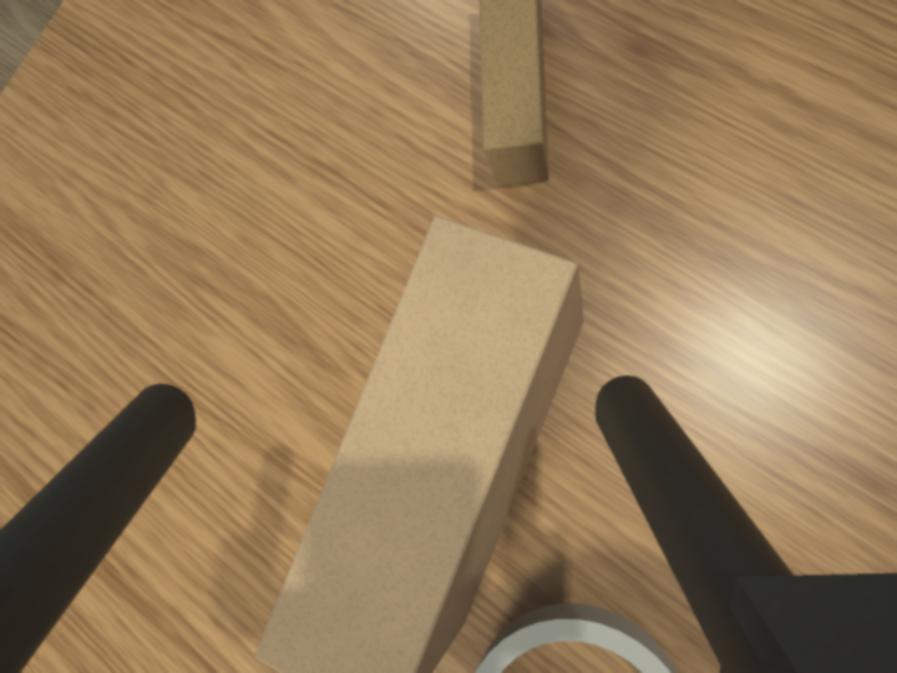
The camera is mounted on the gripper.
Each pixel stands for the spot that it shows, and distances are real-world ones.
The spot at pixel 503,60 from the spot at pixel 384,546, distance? ~20 centimetres
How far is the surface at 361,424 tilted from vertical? ~90°
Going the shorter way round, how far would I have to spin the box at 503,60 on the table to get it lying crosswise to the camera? ~89°
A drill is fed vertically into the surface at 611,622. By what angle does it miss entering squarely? ~89°
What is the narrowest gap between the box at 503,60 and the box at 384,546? ~5 centimetres
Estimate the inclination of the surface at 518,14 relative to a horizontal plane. ~0°
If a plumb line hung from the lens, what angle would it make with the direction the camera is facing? ~15°
